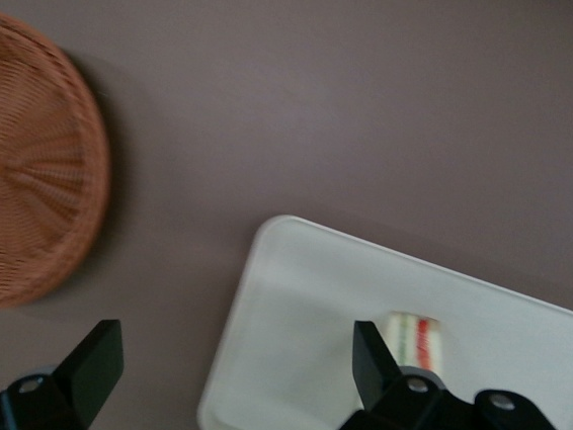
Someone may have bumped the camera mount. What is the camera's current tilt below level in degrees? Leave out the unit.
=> 82
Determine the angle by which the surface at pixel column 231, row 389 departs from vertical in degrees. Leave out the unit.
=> 90
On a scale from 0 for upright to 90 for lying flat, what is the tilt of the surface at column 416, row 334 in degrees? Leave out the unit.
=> 48
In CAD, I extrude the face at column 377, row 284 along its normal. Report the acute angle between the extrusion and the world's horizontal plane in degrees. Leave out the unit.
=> 90
